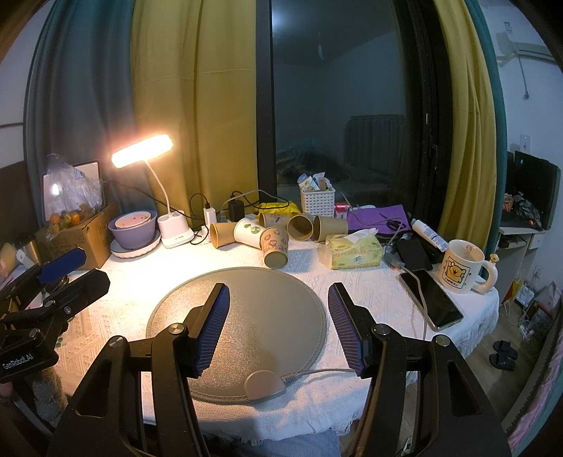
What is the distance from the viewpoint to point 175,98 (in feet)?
1.523

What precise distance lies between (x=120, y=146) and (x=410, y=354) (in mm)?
754

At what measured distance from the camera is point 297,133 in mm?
726

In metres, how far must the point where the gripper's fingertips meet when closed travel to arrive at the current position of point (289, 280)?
0.314

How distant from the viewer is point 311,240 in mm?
595

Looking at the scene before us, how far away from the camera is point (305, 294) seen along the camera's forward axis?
39.3 cm

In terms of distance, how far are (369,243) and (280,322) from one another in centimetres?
25.6

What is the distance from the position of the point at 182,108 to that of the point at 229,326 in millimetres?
561

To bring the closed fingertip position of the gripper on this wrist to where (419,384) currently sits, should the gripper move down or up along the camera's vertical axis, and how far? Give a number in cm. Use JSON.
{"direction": "down", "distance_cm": 2.3}

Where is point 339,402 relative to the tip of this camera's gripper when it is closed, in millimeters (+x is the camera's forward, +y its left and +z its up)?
(69, -74, -177)

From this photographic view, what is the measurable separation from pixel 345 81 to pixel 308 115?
247mm

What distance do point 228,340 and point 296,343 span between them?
104 mm

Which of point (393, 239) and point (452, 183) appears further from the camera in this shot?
point (452, 183)

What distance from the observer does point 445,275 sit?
0.350m

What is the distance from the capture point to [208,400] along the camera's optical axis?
0.200m

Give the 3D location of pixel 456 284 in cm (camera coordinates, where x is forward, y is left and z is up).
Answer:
(32.4, -36.4, -11.2)

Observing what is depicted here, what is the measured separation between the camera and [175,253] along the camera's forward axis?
0.548 metres

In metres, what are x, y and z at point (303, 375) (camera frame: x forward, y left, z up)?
(0.240, -0.033, -0.193)

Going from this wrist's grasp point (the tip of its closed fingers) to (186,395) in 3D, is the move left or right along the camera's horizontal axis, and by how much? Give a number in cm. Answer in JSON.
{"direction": "left", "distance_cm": 2.8}

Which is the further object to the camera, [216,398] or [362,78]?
[362,78]

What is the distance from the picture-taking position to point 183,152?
0.557m

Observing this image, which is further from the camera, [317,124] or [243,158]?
[317,124]

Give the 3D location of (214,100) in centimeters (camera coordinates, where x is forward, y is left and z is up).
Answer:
(50.9, 18.1, 36.1)

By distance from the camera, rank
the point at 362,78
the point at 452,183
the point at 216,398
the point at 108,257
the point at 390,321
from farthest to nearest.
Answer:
the point at 452,183, the point at 362,78, the point at 108,257, the point at 390,321, the point at 216,398

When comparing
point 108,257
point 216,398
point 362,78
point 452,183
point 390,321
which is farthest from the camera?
point 452,183

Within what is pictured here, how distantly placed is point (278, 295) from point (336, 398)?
0.225 metres

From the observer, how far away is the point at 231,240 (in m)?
0.580
